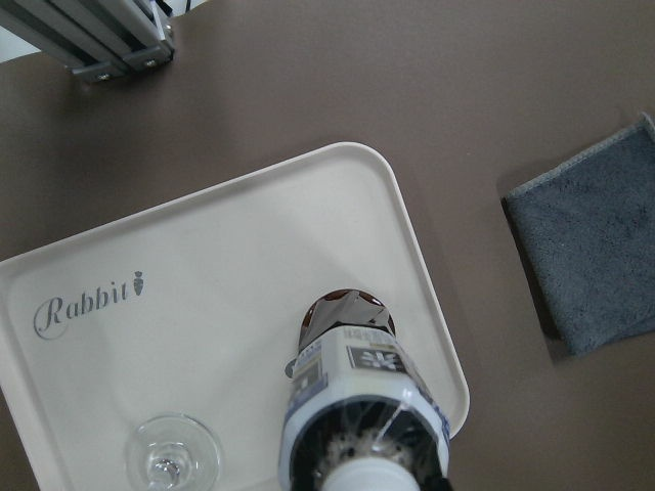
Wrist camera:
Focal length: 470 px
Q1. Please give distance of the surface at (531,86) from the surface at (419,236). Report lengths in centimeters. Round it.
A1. 13 centimetres

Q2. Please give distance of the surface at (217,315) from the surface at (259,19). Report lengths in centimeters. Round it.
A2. 21 centimetres

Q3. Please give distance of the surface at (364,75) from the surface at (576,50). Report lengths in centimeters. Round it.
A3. 15 centimetres

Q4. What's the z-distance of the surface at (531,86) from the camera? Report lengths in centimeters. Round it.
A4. 33 centimetres

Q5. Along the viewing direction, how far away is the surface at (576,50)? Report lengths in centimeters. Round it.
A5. 33 centimetres

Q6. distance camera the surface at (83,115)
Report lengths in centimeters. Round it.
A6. 33 centimetres

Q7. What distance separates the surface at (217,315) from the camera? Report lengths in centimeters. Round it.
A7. 33 centimetres

